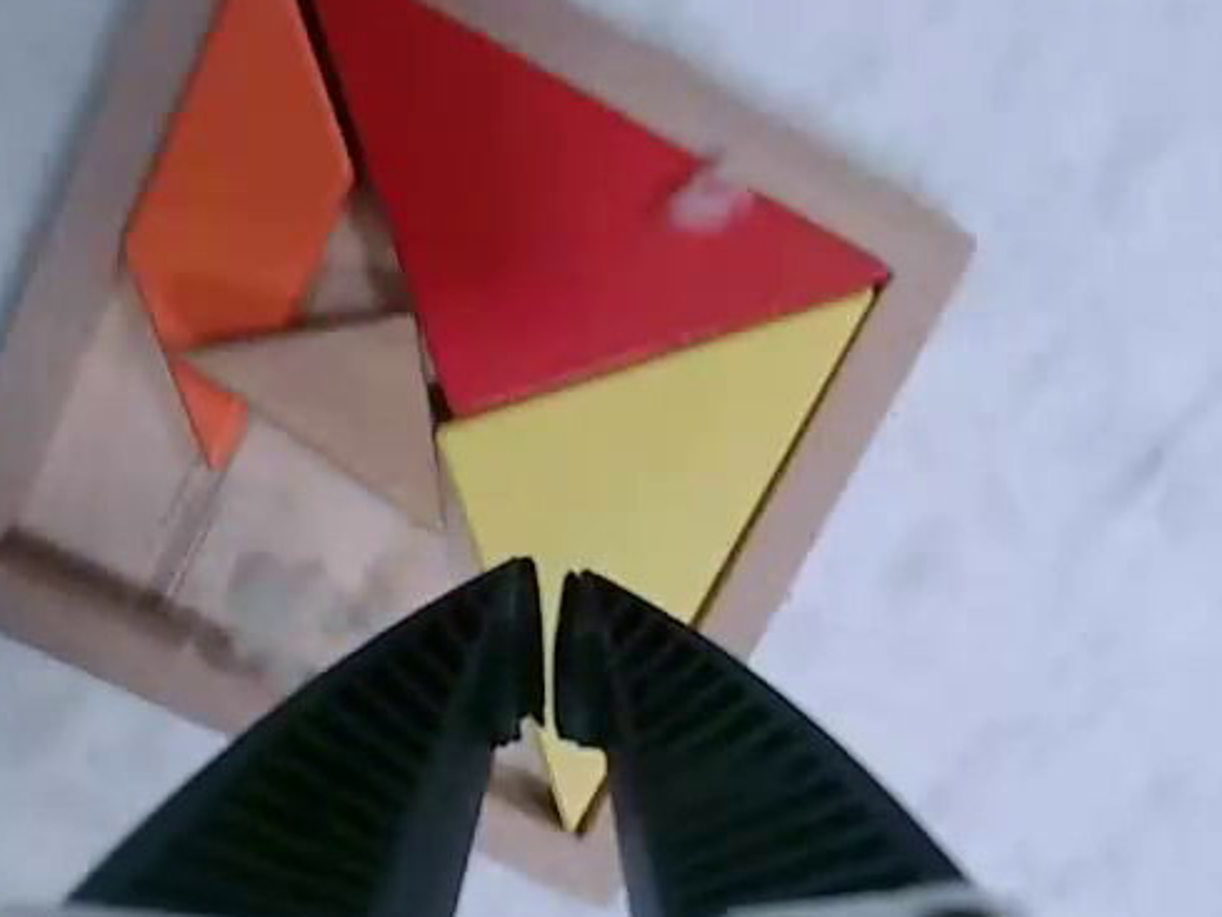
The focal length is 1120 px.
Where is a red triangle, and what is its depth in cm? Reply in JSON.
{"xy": [553, 276], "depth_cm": 16.0}
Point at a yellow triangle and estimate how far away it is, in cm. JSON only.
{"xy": [630, 475], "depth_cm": 16.7}
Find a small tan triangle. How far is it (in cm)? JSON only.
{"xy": [343, 388], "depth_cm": 16.2}
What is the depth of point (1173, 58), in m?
0.165
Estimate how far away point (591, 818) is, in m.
0.182
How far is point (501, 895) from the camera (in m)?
0.190
